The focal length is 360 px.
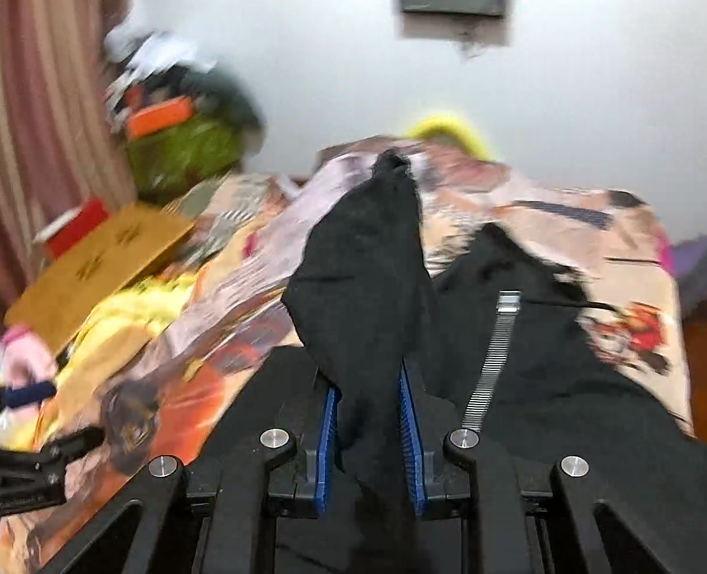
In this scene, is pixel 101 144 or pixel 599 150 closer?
pixel 599 150

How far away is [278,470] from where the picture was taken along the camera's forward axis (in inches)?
2.78

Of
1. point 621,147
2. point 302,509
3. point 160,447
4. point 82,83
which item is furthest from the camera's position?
point 82,83

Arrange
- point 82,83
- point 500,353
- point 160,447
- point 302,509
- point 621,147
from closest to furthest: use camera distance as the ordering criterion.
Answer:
point 302,509, point 500,353, point 160,447, point 621,147, point 82,83

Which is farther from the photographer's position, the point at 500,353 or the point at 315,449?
the point at 500,353

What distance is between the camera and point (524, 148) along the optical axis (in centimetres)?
121.7

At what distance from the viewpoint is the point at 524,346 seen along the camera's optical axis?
1.033 ft

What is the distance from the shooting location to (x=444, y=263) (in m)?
0.487

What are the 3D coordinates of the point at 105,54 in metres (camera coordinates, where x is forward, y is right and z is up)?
(1.255, -1.299, 1.188)

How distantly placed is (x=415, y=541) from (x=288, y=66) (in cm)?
165.8

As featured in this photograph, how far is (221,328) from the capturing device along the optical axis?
512 millimetres

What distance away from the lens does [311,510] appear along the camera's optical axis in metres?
0.065

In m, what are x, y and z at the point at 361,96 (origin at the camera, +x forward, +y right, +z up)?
(1.348, 0.030, 0.784)

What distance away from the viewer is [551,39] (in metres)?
0.907

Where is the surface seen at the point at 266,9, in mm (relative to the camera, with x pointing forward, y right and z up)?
(1209, -387, 1208)

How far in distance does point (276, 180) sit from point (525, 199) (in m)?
0.694

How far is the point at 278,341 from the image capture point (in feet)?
1.601

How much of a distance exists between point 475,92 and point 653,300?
3.364 feet

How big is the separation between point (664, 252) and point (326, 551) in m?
0.775

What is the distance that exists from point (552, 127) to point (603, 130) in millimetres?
209

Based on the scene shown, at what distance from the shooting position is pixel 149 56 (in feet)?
3.779

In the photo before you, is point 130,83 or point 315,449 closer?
point 315,449

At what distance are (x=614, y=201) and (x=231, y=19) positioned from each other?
5.547ft
